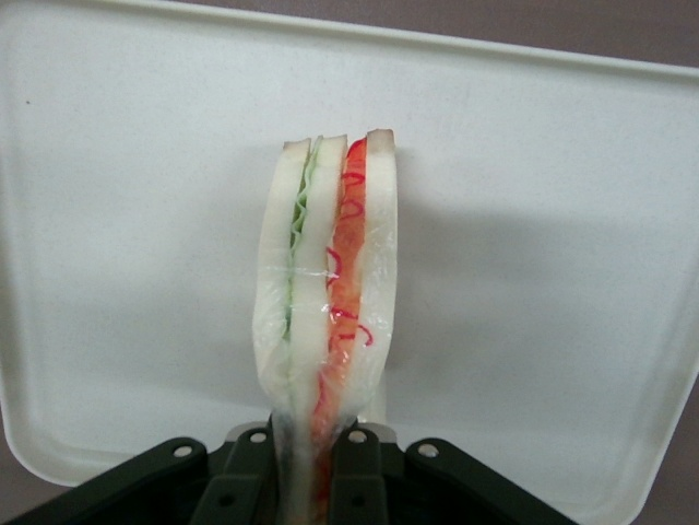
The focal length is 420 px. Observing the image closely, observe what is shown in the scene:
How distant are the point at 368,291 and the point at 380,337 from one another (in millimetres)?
15

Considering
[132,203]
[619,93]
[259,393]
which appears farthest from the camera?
[259,393]

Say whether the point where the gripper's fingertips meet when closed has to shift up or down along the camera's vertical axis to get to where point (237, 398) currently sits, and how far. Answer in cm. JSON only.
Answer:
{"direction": "down", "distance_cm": 2.4}

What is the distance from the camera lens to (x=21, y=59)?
0.196 meters

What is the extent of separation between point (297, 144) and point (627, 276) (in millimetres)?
180

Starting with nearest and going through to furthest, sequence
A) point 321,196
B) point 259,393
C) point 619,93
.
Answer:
1. point 321,196
2. point 619,93
3. point 259,393

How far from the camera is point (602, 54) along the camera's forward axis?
0.621 feet

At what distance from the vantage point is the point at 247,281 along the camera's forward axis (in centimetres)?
22.6

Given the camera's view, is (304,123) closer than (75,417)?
Yes

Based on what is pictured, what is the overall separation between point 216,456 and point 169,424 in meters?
0.163

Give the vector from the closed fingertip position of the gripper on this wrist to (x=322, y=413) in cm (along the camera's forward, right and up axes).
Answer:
(-4.3, 0.4, 1.1)

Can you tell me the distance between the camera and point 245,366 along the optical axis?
0.241m

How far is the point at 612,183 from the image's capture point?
0.674 feet

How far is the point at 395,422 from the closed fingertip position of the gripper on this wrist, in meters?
0.101

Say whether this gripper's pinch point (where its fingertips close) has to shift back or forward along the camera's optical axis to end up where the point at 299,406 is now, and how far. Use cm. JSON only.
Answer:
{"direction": "back", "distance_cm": 4.1}

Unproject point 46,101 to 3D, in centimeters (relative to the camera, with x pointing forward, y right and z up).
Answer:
(20.2, -14.6, 8.0)

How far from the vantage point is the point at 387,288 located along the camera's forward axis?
13.3 cm

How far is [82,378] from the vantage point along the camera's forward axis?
0.247m

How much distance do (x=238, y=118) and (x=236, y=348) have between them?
0.401 ft

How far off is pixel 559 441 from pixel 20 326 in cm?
31.7

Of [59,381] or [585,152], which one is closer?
[585,152]

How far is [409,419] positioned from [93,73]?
242 mm

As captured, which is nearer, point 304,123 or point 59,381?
point 304,123

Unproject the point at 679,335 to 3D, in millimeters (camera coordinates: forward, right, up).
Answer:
(227, 177, -36)

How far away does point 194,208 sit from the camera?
0.215 metres

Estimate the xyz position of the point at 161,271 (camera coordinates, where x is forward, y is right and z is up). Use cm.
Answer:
(22.5, -10.2, -0.2)

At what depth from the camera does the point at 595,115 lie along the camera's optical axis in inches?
7.74
